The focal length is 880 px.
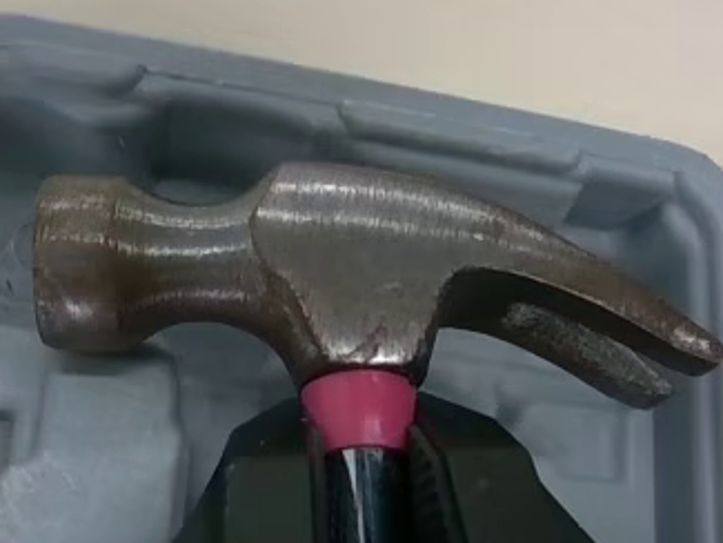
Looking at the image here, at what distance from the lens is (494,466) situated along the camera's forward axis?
0.254ft

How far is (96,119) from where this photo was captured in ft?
0.379

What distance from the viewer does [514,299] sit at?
0.104 metres

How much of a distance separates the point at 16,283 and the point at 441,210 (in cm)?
5.3

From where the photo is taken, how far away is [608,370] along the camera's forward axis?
0.358ft

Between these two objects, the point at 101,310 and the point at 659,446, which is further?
the point at 659,446

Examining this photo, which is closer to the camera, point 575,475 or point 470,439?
point 470,439

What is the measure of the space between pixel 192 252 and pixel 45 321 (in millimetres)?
20

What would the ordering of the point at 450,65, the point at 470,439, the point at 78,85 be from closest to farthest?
1. the point at 470,439
2. the point at 78,85
3. the point at 450,65

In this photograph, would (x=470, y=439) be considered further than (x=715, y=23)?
No

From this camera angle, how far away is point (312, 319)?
0.095m

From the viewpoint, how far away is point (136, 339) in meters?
0.105

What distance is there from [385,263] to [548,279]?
0.74 inches

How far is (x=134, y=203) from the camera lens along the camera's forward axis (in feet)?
0.330

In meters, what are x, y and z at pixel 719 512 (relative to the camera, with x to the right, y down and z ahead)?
(0.051, 0.034, 0.125)

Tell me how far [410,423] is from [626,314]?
2.9cm

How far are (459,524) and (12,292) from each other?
66 millimetres

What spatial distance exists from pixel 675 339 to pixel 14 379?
0.078 metres

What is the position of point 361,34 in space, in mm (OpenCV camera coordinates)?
(0, -39, 149)

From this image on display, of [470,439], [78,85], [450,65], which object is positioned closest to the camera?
[470,439]

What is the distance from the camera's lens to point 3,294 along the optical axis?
0.107 meters

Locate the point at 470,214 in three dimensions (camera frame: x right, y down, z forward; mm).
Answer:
(12, -6, 103)

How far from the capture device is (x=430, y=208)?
102 millimetres
